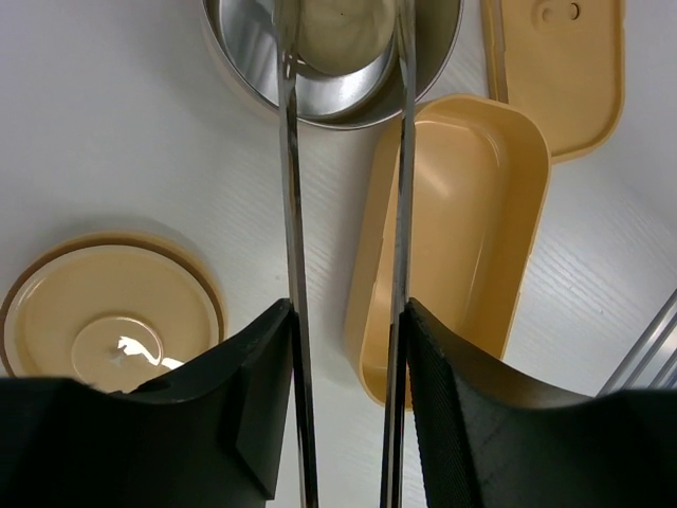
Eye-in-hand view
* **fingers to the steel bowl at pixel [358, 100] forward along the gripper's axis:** 5.3 inches
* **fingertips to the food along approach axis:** 4.9 inches
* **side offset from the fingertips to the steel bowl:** Right by 0.2 inches
